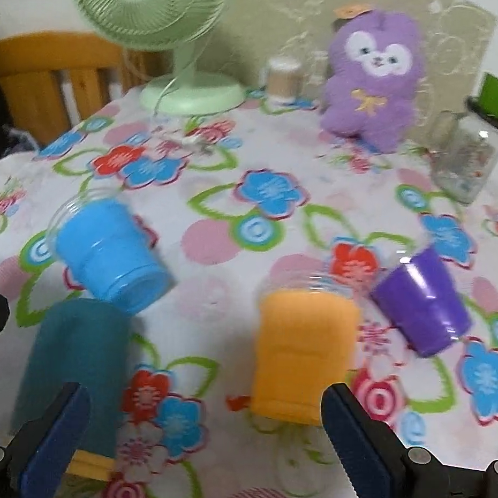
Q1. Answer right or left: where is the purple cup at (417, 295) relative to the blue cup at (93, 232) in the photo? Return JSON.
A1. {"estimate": "right"}

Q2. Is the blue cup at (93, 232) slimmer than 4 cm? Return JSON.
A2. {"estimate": false}

